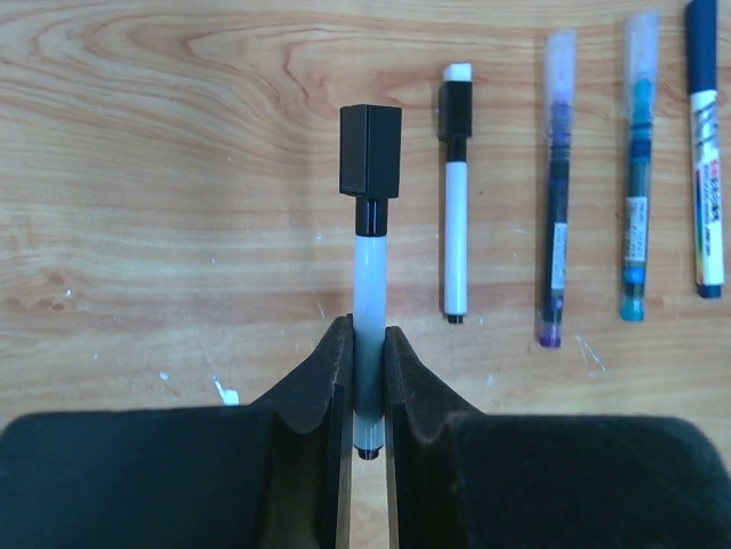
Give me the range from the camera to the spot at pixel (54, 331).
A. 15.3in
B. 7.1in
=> B.
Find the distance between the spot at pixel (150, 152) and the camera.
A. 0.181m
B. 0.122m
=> A.
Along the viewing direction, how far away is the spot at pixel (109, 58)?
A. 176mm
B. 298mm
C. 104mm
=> A.
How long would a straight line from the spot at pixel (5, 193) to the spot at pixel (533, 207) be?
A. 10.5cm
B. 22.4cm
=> B.
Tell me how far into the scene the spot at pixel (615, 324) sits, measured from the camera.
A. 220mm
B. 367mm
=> A.
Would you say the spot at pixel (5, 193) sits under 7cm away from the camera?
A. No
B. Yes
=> A.
